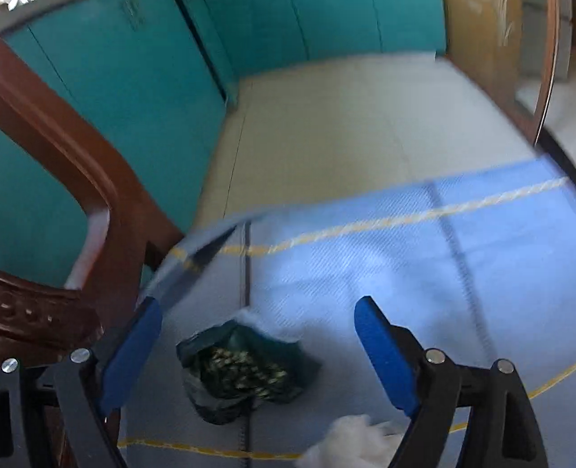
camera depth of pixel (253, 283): 21 centimetres
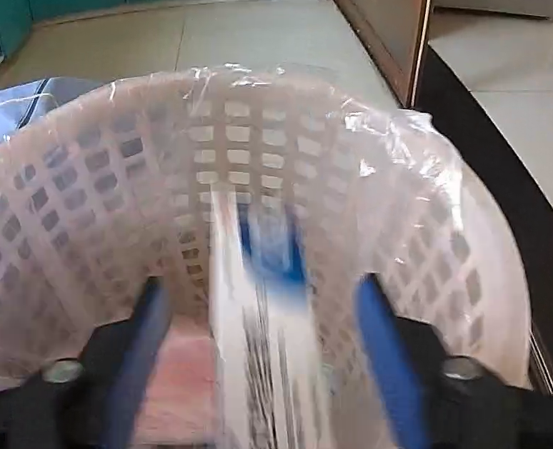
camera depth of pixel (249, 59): 128 centimetres
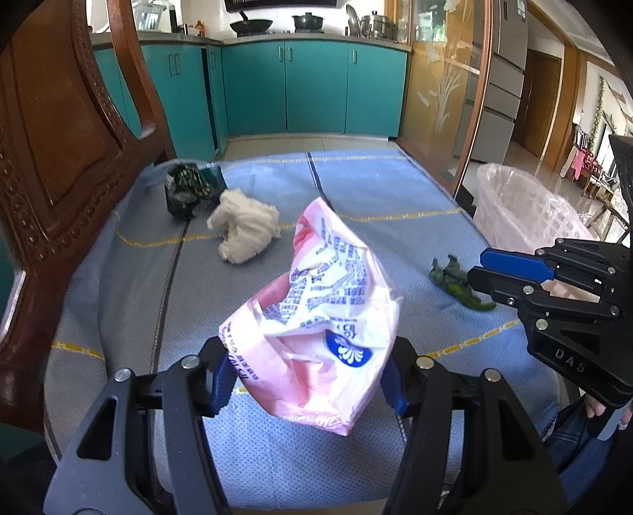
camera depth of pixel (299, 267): 9 centimetres
